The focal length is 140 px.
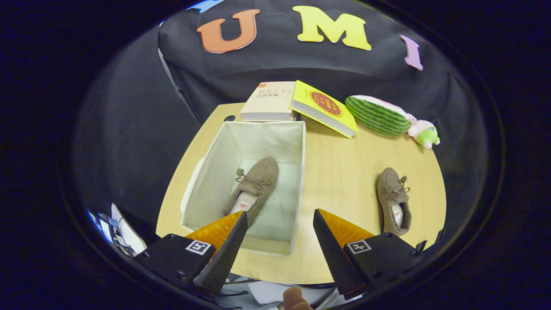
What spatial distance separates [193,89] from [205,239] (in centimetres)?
86.6

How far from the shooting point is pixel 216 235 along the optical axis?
0.090 metres

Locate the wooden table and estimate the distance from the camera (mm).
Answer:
(340, 172), 397 mm

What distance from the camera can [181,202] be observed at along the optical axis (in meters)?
0.389

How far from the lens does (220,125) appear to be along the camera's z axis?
0.592 meters

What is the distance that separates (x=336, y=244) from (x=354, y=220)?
302mm

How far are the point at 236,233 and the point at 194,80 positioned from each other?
2.806 ft

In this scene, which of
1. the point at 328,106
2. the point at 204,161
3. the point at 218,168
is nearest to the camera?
the point at 204,161

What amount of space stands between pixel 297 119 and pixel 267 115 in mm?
135

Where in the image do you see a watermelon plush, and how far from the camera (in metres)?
[378, 115], 0.400 metres

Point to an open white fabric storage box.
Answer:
[297,172]

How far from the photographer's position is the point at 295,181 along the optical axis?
389 mm

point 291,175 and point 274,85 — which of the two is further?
point 274,85

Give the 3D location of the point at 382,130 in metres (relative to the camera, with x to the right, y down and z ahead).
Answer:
(0.395, -0.134, 0.437)

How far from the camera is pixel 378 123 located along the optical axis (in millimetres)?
423

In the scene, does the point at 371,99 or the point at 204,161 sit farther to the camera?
the point at 371,99

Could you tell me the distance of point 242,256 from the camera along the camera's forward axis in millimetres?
286

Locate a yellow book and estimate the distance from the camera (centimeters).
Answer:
(323, 107), 41.2 centimeters

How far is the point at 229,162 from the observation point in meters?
0.353

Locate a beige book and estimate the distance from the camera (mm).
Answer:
(269, 101), 438 mm

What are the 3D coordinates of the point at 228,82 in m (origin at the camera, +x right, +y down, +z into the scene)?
(-0.271, -0.463, 0.588)

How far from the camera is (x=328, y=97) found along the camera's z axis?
0.488 metres
